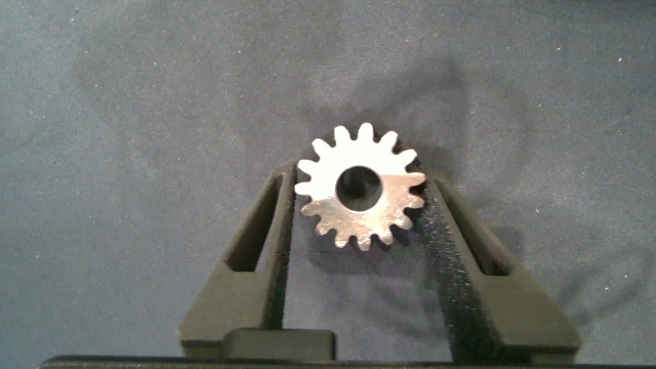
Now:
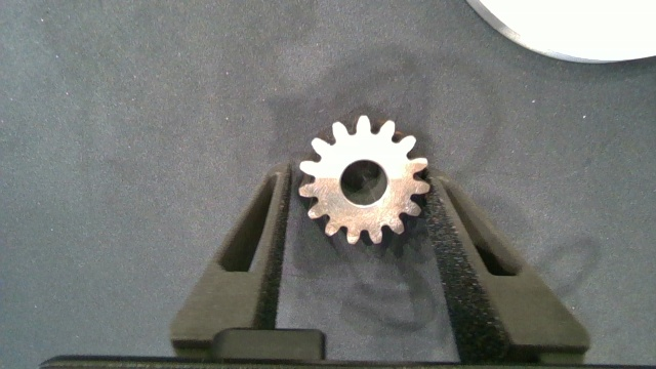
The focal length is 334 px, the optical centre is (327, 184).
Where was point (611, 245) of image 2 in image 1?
out of view
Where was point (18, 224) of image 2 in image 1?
[61, 213]
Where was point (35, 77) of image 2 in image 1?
[68, 73]
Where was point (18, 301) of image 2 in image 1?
[65, 286]
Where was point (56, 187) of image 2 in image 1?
[91, 175]
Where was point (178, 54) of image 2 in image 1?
[193, 38]
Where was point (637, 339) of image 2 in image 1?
out of view
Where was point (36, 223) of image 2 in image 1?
[76, 211]
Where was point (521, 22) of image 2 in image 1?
out of view
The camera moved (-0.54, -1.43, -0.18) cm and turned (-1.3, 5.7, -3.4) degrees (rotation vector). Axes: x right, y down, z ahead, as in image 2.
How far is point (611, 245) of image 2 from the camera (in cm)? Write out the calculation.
In image 1: out of view, so can't triangulate
Depth by eye ≈ 13.8 cm
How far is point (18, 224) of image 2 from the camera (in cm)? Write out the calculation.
In image 1: (61, 213)
Lens distortion: small
With the camera's turn undone = (61, 213) rotated by (1.3, -5.7, 3.4) degrees = (1, 189)
Disparity in y = 189 - 224 = -35 px
Pixels from centre = 189 - 184 = 5 px
Depth = (focal length * move down - pixels from centre * move ahead) / disparity = (334 * (-1.43) - 5 * (-0.18)) / (-35) = (-477.62 - (-0.9)) / (-35) = -476.72 / (-35) = 13.6 cm
